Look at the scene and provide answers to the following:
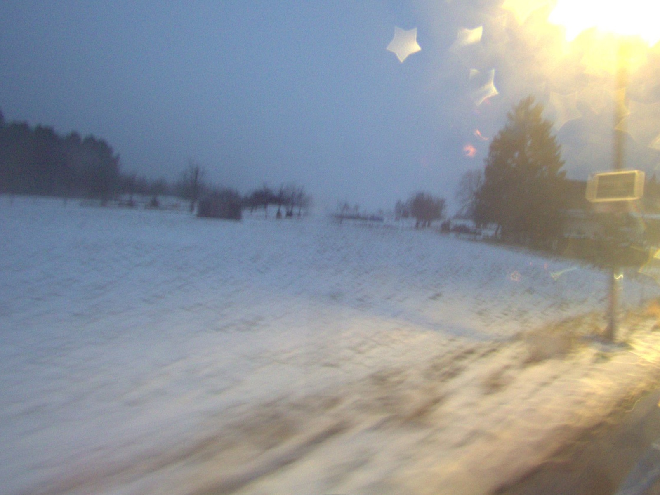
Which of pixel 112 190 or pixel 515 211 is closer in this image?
pixel 515 211

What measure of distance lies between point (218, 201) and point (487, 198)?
3678 cm

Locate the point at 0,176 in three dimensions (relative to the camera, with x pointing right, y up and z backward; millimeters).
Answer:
(-44727, 9279, -56356)

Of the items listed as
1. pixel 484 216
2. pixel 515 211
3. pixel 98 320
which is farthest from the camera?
pixel 484 216

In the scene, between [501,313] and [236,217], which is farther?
[236,217]

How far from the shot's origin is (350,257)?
20.4 metres

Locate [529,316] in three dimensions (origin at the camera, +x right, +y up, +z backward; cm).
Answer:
(495, -165, -1011)

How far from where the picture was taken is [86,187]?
7652 centimetres

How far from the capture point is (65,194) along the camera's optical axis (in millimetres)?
67476

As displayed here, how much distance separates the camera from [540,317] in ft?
33.7

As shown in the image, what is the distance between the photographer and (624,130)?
6.48 meters

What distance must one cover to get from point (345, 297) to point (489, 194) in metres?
46.5

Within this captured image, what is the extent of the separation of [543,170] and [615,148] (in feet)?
156

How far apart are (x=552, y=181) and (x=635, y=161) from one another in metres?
49.6

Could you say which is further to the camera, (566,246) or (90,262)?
(566,246)

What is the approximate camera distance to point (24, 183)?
57.7m

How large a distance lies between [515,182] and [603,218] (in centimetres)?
1116

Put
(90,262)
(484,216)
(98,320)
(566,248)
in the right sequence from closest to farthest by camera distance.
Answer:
1. (98,320)
2. (90,262)
3. (566,248)
4. (484,216)

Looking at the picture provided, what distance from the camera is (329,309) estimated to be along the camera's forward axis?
9555 mm

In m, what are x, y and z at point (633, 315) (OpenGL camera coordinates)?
(6.60, -1.42, -8.78)

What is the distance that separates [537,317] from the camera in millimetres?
10142

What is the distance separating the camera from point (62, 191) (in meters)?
66.8

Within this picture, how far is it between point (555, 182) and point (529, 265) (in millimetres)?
30167
